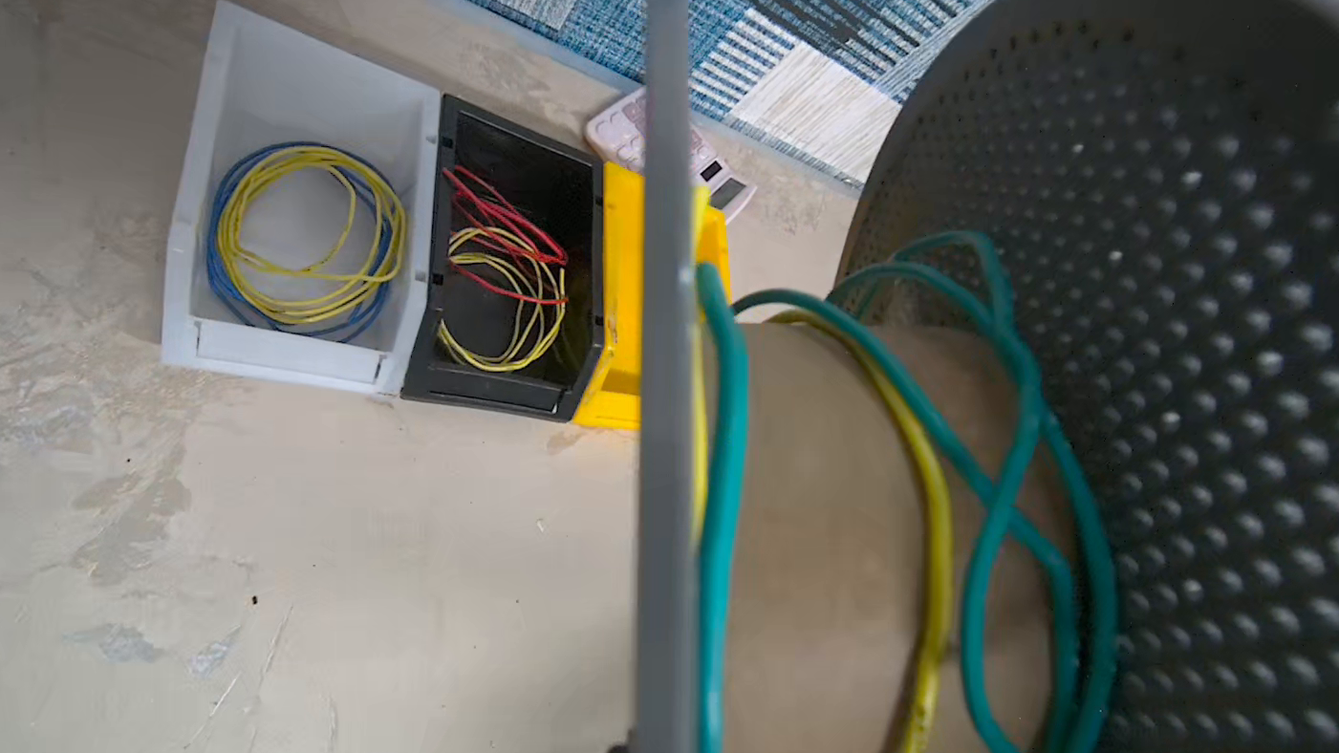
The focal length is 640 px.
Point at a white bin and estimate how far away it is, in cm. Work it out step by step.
Pixel: (279, 86)
Edge pixels: (279, 379), (332, 47)
Apparent size = sqrt((332 - 279)**2 + (379 - 47)**2) = 336 px
Physical size ~ 18.7 cm
Distance from the camera = focal length * physical size / apparent size = 640 * 18.7 / 336 = 35.6 cm
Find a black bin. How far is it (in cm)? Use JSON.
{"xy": [541, 173], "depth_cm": 47.2}
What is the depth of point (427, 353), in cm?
39.5
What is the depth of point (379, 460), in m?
0.420
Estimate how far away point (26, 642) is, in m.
0.309
